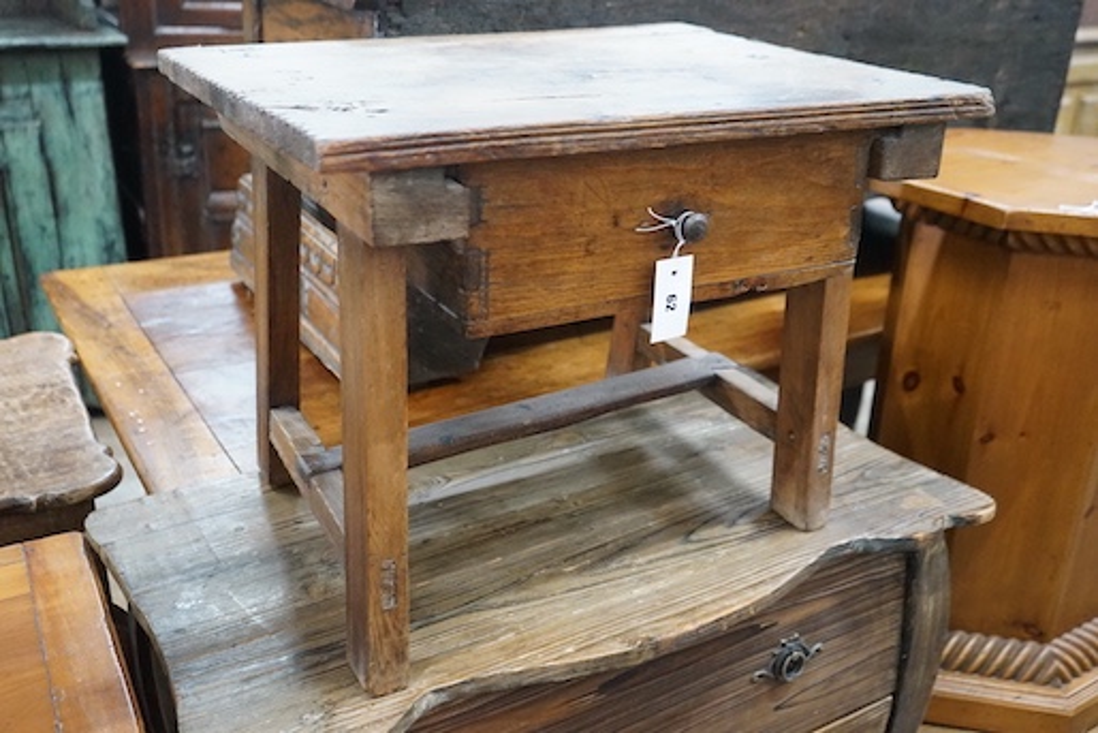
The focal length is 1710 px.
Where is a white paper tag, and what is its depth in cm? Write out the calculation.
Position in the image: (671, 298)
Edge pixels: (663, 340), (682, 255)
Span in pixels = sqrt((682 - 663)^2 + (340 - 255)^2) = 87 px
Real span: about 7.0 cm
Depth = focal length * real span / span in pixels = 1710 * 7.0 / 87 = 137.6 cm
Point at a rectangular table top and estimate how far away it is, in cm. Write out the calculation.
Position in the image: (545, 95)
Edge pixels: (167, 75), (987, 95)
Span in pixels = sqrt((987 - 167)^2 + (95 - 75)^2) = 820 px
Real span: about 65.4 cm
Depth = focal length * real span / span in pixels = 1710 * 65.4 / 820 = 136.4 cm
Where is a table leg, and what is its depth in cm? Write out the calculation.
Position in the image: (374, 458)
Edge pixels: (357, 236), (379, 693)
Span in pixels = sqrt((379 - 357)^2 + (693 - 236)^2) = 458 px
Real span: about 34.9 cm
Depth = focal length * real span / span in pixels = 1710 * 34.9 / 458 = 130.3 cm
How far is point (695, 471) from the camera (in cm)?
169.8
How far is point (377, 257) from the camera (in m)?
1.255
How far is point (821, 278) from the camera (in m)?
1.476
